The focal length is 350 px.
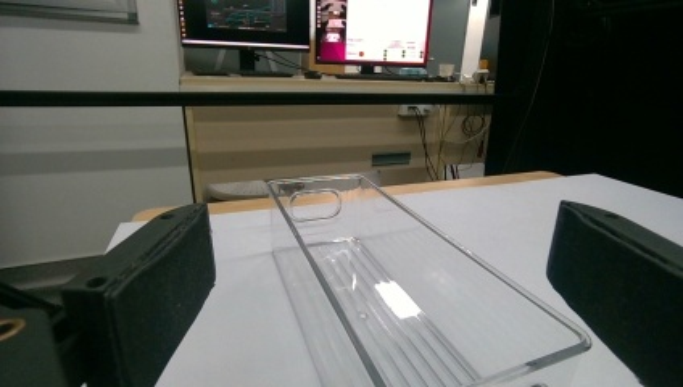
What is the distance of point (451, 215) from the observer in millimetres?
465

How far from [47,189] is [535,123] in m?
1.869

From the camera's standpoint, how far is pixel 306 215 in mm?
382

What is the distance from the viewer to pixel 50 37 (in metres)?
1.084

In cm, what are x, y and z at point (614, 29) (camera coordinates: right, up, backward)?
(89.9, 54.1, -114.7)

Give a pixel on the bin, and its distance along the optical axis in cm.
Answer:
[403,297], 29.2 cm

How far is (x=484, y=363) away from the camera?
0.728 feet

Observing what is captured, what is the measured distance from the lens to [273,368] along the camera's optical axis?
22.1cm

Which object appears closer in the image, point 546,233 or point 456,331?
point 456,331

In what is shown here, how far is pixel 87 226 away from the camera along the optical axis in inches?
51.16

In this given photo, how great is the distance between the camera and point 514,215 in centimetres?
47.3

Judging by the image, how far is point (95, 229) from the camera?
131.1 cm

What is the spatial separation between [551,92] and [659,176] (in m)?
0.482

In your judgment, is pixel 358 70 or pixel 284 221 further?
pixel 358 70

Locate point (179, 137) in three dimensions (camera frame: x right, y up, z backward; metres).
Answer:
(-0.621, 0.212, -1.326)

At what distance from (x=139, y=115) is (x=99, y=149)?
0.603 ft

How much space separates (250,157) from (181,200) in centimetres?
32.5
